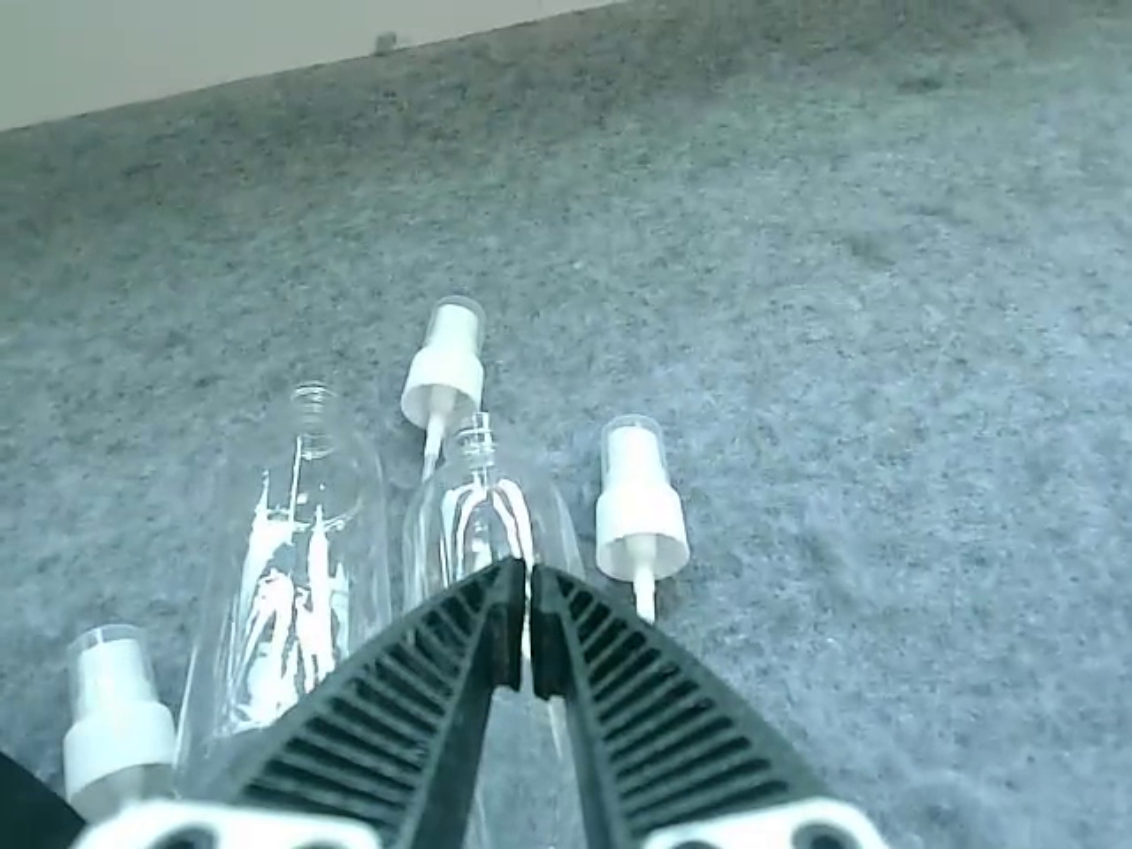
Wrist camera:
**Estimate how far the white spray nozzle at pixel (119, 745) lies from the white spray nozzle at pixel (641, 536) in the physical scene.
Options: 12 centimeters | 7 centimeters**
12 centimeters

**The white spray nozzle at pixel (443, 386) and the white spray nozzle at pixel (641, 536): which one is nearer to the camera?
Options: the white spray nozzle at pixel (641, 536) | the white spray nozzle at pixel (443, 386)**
the white spray nozzle at pixel (641, 536)

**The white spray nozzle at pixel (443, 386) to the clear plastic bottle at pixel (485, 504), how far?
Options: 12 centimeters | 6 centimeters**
6 centimeters

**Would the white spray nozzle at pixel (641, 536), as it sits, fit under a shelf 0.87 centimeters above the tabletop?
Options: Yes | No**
No

